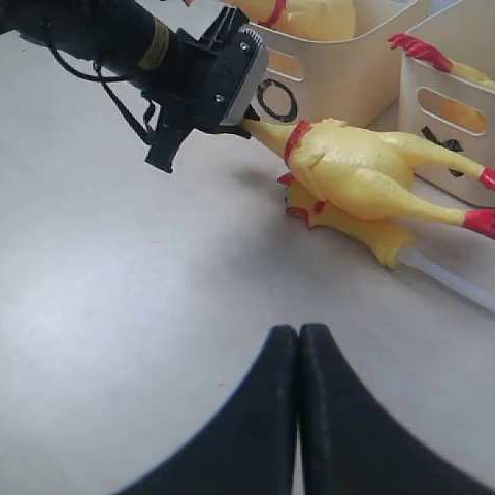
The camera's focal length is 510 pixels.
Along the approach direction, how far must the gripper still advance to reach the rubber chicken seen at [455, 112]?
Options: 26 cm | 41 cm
41 cm
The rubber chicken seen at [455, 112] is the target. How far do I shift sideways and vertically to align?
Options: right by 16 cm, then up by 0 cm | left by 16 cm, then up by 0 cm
right by 16 cm, then up by 0 cm
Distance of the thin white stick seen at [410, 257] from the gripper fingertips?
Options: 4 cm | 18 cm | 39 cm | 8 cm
39 cm
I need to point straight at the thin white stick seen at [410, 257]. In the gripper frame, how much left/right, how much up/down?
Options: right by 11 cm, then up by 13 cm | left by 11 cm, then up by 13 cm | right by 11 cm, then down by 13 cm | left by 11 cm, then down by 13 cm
right by 11 cm, then down by 13 cm
